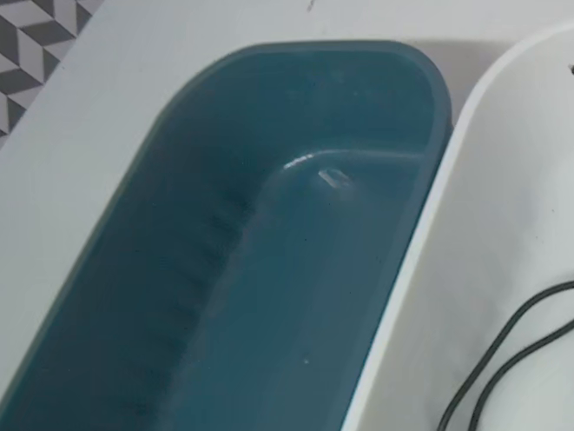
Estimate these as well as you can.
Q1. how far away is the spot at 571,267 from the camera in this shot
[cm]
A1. I'd estimate 22.5 cm.

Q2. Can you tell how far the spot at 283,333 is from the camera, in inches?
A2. Roughly 13.1 in from the viewpoint.

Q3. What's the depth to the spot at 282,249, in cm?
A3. Looks like 35.2 cm.

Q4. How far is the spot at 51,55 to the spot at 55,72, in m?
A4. Around 0.016 m, point to point.

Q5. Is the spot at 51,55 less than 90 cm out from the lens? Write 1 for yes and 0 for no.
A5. 1

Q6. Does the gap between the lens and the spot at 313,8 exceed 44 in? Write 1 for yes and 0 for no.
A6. 0

